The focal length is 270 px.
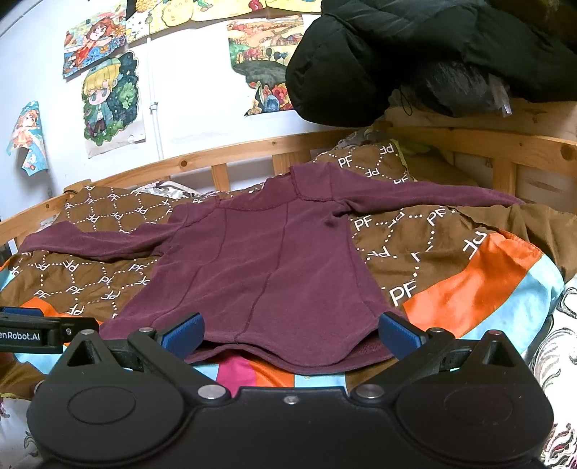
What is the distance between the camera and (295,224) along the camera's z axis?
20.17 inches

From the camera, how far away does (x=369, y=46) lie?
0.389 meters

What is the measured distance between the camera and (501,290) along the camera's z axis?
188 mm

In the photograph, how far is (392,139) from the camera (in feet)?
1.856

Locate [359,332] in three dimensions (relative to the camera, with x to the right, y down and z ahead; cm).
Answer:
(6.6, 8.2, 25.1)

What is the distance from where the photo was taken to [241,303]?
319 millimetres

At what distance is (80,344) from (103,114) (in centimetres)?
98.0

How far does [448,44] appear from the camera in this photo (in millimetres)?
262

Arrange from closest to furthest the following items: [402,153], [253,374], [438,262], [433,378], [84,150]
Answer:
[433,378], [253,374], [438,262], [402,153], [84,150]

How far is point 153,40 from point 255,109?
45.9 centimetres

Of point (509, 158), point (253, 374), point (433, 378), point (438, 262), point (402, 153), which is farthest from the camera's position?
point (402, 153)

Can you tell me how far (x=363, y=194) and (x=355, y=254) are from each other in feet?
0.537

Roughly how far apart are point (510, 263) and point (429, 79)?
38.8cm

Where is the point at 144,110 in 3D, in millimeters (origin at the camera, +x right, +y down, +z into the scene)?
(-483, -452, 703)

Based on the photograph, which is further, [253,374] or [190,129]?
[190,129]

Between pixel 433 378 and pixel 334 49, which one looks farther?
pixel 334 49

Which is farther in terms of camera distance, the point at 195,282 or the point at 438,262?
the point at 195,282

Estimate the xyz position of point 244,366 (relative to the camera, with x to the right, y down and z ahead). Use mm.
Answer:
(-47, 115, 246)

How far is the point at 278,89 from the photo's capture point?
0.735 metres

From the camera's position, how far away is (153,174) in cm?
73.0

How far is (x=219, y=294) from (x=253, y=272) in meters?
0.082

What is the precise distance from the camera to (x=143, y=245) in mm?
512

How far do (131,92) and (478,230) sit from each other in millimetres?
991
